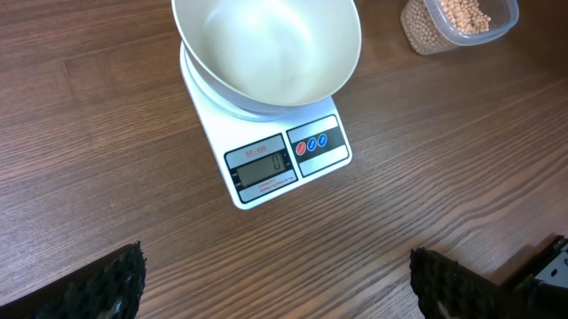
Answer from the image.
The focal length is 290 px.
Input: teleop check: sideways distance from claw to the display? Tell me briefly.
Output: Probably 16 mm to the left.
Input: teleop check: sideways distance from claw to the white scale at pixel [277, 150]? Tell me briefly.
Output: Probably 8 mm to the left.
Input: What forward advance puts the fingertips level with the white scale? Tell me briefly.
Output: 211 mm ahead.
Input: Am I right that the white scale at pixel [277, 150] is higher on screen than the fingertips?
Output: Yes.
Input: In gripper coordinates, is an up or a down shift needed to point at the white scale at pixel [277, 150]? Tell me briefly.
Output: Move the gripper down.
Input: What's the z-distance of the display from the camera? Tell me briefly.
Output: Roughly 305 mm.
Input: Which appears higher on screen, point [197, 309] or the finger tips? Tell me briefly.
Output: In the frame, the finger tips appear higher than point [197, 309].
